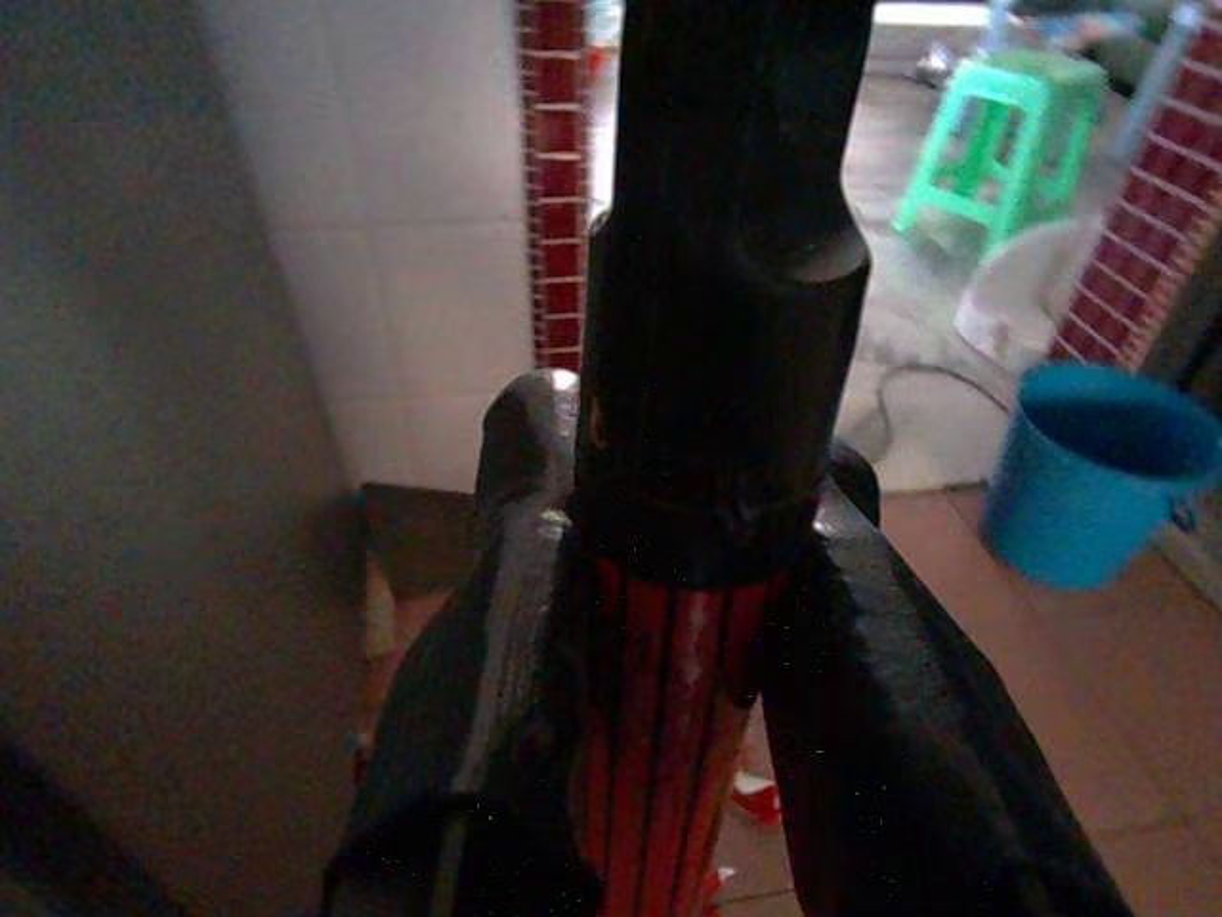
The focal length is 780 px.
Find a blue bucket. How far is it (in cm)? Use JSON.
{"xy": [1100, 470], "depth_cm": 90.3}
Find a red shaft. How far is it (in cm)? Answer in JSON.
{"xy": [661, 765], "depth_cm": 8.5}
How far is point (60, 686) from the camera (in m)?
0.358
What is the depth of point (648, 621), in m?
0.073
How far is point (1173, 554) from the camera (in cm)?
111.0
